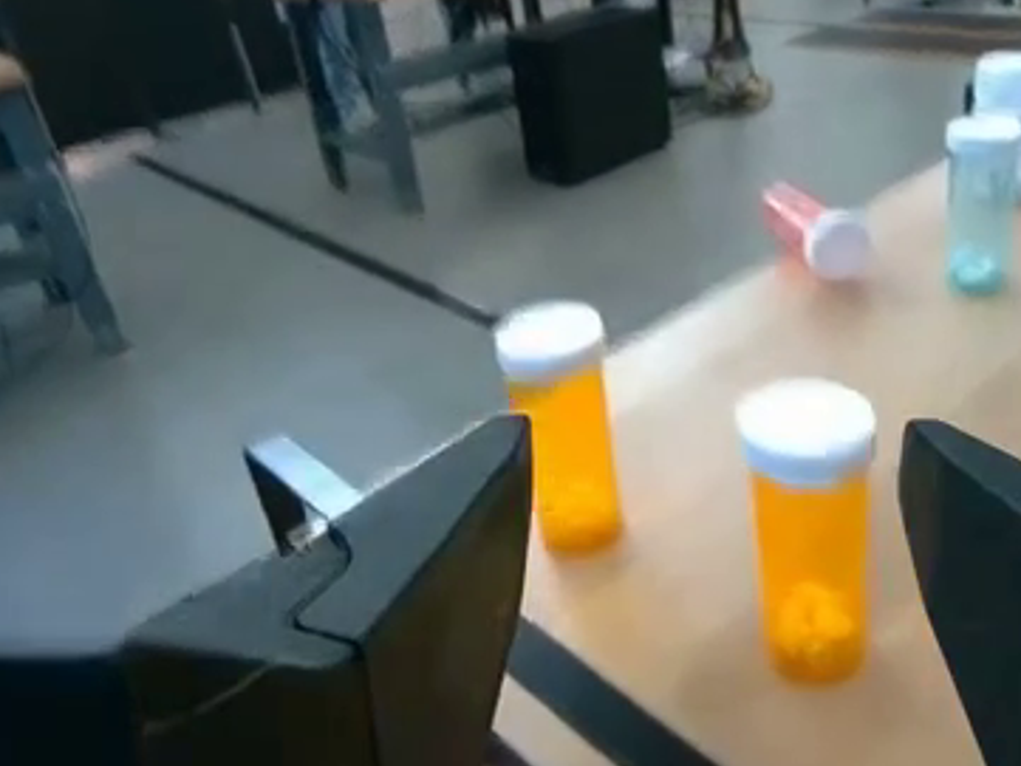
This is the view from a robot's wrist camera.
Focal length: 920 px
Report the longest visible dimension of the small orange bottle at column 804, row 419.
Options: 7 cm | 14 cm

7 cm

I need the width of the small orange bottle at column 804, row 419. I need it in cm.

2 cm

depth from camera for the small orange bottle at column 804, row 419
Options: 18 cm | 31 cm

18 cm

